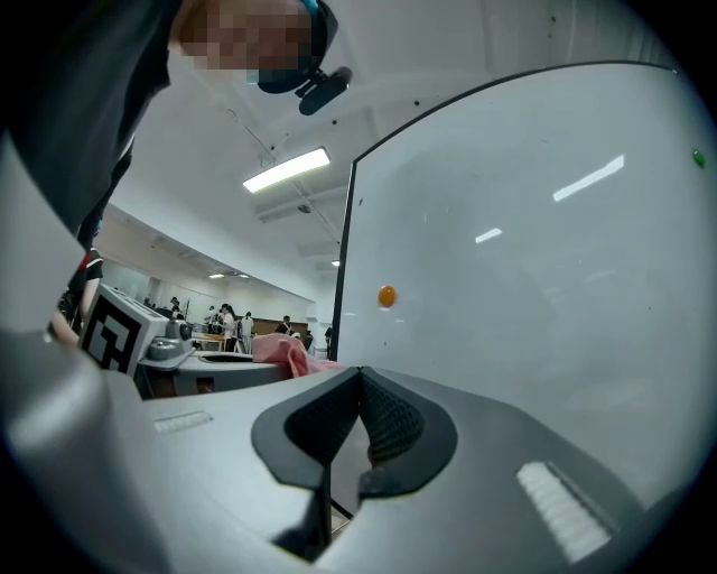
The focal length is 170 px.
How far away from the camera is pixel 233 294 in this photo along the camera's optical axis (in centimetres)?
377.2

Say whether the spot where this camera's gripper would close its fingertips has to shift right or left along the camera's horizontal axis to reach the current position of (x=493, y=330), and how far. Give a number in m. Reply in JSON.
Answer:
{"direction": "right", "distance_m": 0.148}

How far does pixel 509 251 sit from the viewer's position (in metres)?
0.157

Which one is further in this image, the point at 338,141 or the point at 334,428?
the point at 338,141

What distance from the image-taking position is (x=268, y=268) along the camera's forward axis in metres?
3.494

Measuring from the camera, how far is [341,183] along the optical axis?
2481 mm

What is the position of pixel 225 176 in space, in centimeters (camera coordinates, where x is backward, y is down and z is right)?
(-213.0, -178.7, -228.8)

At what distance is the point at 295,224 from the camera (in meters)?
3.388

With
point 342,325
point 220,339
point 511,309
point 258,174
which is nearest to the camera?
point 511,309

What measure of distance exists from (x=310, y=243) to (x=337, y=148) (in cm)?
240.4

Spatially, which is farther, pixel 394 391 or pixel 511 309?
pixel 511 309

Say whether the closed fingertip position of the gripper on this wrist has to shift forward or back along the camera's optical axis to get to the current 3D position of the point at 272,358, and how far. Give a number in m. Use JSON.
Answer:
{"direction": "forward", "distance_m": 0.042}

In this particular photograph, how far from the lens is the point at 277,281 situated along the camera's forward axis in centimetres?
372.6

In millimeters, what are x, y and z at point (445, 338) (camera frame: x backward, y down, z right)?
(-186, 66, 100)

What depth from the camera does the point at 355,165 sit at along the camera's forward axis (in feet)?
1.532

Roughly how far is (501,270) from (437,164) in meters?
0.225

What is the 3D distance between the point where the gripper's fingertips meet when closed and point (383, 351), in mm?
147

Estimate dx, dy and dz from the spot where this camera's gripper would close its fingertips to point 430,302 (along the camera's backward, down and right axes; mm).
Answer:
(-105, -27, 97)

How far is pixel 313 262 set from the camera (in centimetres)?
449.9

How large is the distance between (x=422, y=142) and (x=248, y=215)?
3.682m

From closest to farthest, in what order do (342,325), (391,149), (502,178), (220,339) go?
1. (502,178)
2. (342,325)
3. (391,149)
4. (220,339)

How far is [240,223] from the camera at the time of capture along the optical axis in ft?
9.166

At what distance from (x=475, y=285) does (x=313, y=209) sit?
3.144 meters

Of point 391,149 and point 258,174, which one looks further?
point 258,174

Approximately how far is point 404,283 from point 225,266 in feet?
11.785

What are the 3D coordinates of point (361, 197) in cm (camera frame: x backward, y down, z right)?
(-39.0, -20.7, -0.1)

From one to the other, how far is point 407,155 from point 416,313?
0.340 meters
